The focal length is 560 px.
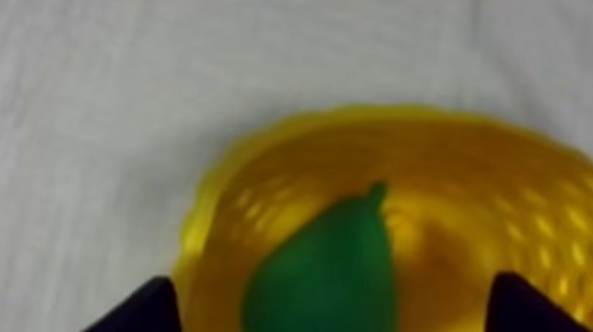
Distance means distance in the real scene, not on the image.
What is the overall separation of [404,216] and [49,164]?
0.18 metres

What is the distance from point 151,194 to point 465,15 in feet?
0.65

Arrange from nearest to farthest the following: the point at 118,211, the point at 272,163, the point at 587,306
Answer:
the point at 272,163 → the point at 587,306 → the point at 118,211

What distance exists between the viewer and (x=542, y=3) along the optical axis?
0.987ft

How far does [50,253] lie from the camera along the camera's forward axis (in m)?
0.27

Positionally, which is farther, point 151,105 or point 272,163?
point 151,105

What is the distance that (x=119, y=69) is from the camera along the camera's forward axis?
0.28 meters

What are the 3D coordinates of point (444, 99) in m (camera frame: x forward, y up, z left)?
(0.289, 0.035, -0.078)

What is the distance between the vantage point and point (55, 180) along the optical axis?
27.4cm

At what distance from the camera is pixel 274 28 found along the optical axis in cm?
29.1

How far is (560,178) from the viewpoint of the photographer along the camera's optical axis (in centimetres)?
20.0

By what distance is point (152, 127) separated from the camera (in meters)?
0.28

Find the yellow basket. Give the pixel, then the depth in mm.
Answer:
[546, 220], 225 mm

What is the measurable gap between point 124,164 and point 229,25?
9.1 cm

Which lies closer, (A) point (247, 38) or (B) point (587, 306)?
(B) point (587, 306)

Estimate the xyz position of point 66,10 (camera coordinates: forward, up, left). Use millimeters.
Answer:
(289, 87, 131)

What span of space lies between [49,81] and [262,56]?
0.12 meters

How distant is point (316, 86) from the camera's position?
28.7cm
